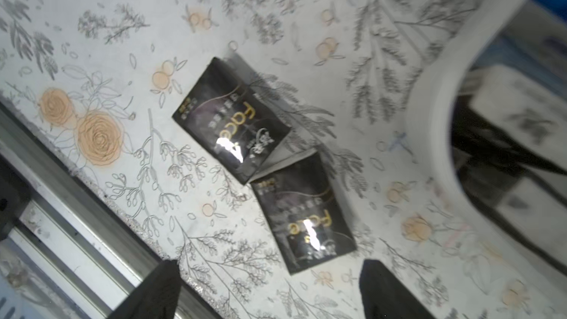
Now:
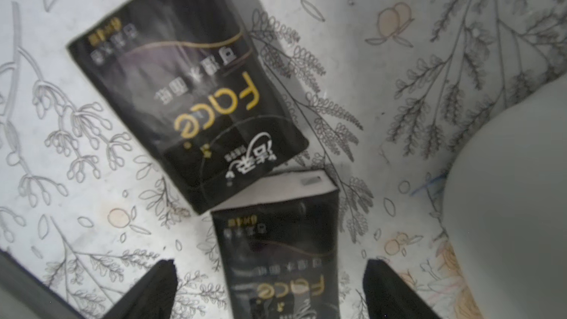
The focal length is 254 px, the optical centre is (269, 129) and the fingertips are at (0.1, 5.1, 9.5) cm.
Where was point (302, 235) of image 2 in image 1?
[302, 182]
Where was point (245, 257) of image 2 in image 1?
[274, 206]
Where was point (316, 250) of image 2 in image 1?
[315, 192]
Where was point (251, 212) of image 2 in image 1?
[270, 176]
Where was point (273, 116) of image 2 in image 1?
[265, 118]
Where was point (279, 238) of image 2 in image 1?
[290, 188]
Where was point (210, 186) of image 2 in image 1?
[244, 165]
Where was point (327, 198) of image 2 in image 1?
[313, 158]
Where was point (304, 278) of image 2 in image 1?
[315, 214]
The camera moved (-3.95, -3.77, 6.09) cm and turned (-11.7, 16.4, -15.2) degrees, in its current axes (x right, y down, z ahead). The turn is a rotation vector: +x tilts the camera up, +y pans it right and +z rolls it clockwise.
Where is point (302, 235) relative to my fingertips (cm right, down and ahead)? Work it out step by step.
In image 1: (302, 182)
Lens distortion: small
Corrected for the turn = (302, 182) rotated by (11.7, -16.4, 15.2) degrees = (221, 127)
Disparity in y = 127 − 235 = -108 px
Pixels from centre = 127 − 129 = -2 px
Depth = (focal length × move down − pixels from centre × move ahead) / disparity = (254 × (-3.77) − (-2) × 6.09) / (-108) = (-957.58 − (-12.18)) / (-108) = -945.4 / (-108) = 8.8 cm
Right of the camera ≈ 1.1 cm
Down from the camera ≈ 3.4 cm
From the fingertips = (right, down, depth) − fingertips = (1.1, 3.4, 8.8) − (0.1, 5.1, 9.5) = (1.0, -1.7, -0.7) cm
Would closing now pinch that exact spot? no
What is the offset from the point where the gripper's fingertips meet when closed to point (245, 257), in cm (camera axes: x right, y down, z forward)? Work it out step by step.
In image 1: (274, 206)
Lens distortion: small
Corrected for the turn = (274, 206) rotated by (11.7, -16.4, 15.2) degrees = (188, 143)
Disparity in y = 143 − 257 = -114 px
Pixels from centre = 143 − 129 = 14 px
Depth = (focal length × move down − pixels from centre × move ahead) / disparity = (254 × (-3.77) − 14 × 6.09) / (-114) = (-957.58 − 85.26) / (-114) = -1042.84 / (-114) = 9.1 cm
Right of the camera ≈ -0.9 cm
Down from the camera ≈ 4.3 cm
From the fingertips = (right, down, depth) − fingertips = (-0.9, 4.3, 9.1) − (0.1, 5.1, 9.5) = (-1.0, -0.8, -0.4) cm
Would closing now pinch that exact spot? yes
